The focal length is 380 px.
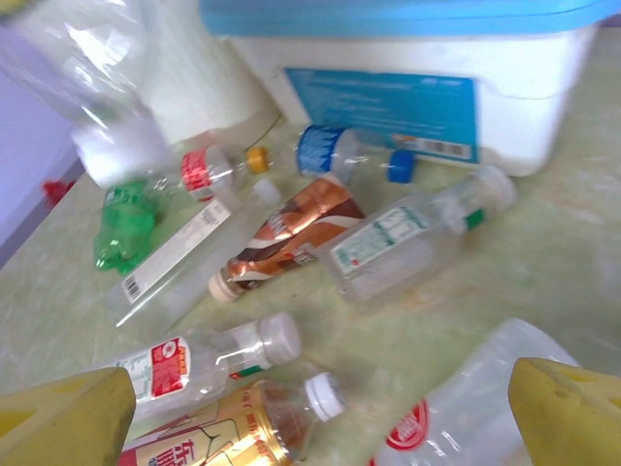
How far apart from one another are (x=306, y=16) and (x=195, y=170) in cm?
21.9

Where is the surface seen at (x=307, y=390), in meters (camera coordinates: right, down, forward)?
(-0.004, 0.110, 0.265)

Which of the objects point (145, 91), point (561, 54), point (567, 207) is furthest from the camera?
point (145, 91)

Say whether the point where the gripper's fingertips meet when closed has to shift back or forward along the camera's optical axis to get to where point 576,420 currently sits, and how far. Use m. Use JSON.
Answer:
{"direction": "back", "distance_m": 0.023}

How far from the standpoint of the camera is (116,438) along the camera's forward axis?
0.288ft

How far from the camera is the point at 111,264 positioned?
422 millimetres

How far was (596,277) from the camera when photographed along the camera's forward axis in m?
0.28

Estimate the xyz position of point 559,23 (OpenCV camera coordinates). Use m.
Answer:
(0.126, -0.108, 0.192)

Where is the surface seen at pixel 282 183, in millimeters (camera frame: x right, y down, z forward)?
(-35, -57, 432)

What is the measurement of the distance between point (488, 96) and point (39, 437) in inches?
11.85

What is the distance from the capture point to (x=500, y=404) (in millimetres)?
215

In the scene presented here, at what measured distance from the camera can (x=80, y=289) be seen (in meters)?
0.48

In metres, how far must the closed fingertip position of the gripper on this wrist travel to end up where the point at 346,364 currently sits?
0.23

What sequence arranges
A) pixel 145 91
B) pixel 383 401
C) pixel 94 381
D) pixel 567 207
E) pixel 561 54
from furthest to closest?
pixel 145 91 > pixel 567 207 > pixel 383 401 > pixel 561 54 > pixel 94 381

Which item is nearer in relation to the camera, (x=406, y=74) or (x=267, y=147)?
(x=406, y=74)

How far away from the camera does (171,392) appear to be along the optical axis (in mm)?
291

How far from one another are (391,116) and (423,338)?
19.6 centimetres

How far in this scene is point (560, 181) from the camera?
32.7 cm

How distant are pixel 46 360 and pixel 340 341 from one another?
1.174ft

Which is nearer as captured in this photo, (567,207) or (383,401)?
(383,401)

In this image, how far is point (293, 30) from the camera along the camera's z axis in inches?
11.24

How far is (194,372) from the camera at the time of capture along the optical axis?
29.3 cm

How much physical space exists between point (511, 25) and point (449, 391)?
0.702 feet

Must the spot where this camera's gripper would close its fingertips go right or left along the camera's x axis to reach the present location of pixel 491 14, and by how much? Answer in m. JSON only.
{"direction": "right", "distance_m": 0.096}

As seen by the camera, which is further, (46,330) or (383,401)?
(46,330)

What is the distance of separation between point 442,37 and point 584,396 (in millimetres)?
233

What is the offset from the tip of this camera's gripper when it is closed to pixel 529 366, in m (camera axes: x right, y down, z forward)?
(0.047, -0.006, -0.008)
